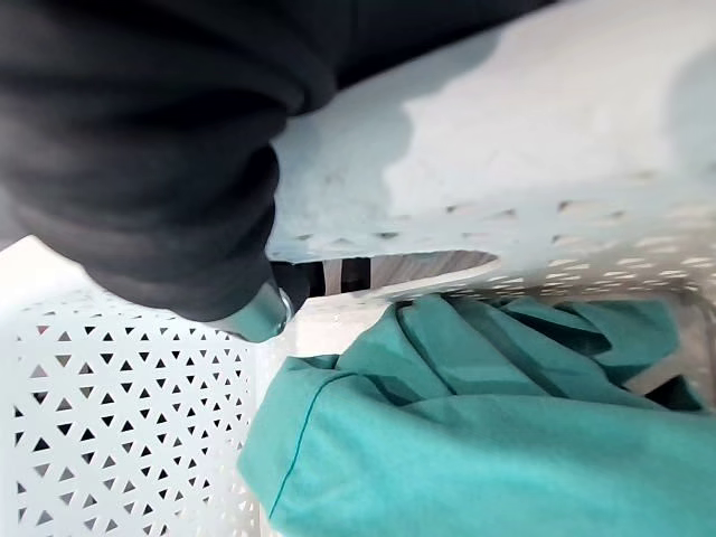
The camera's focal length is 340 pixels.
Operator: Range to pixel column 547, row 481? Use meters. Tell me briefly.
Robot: Roughly 0.11 meters.
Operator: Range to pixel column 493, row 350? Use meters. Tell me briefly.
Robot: Roughly 0.14 meters.
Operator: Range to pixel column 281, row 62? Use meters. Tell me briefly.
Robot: Roughly 0.04 meters.
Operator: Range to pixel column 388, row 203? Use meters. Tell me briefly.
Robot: Roughly 0.07 meters.
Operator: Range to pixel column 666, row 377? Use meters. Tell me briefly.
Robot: Roughly 0.15 meters.
